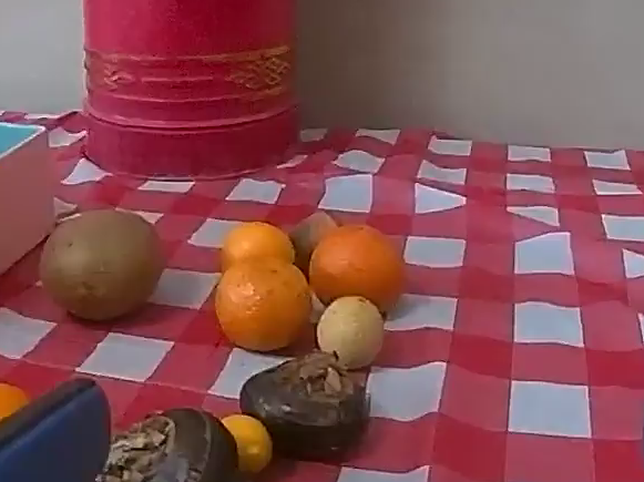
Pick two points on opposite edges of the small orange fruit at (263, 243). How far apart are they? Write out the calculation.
Actual size ≈ 3.1 cm
Edges: (221, 248), (291, 241)
Apparent size = √((291 - 221)² + (248 - 241)²) = 70 px
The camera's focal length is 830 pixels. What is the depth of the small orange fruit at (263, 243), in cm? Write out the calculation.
Depth = focal length · actual size / apparent size = 830 · 3.1 / 70 = 36.8 cm
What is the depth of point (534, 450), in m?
0.270
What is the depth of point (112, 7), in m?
0.483
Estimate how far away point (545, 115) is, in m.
0.612
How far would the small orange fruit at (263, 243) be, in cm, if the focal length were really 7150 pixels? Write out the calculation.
Depth = focal length · actual size / apparent size = 7150 · 3.1 / 70 = 316.6 cm
